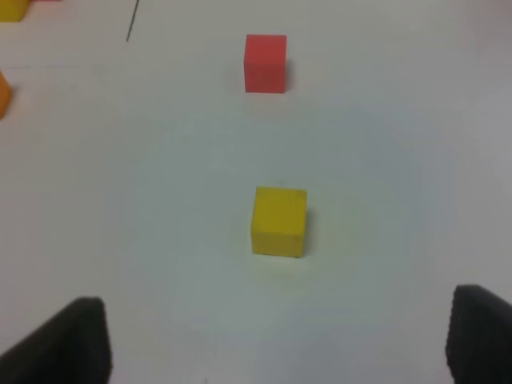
Q: I'm curious how wide the red cube seen at (264, 63) is. [centimetres] Tell me briefly.
A: It measures about 4.0 centimetres.
Q: For this image, determine the depth of the red cube seen at (264, 63). [centimetres] Tell me briefly.
A: I'd estimate 46.6 centimetres.
Q: camera to the yellow cube seen at (279, 222) distance pls
[centimetres] Tell me briefly.
A: I'd say 36.1 centimetres.
Q: Can you estimate how long the red cube seen at (264, 63) is (centimetres)? Tell me briefly.
A: Looks like 5.6 centimetres.
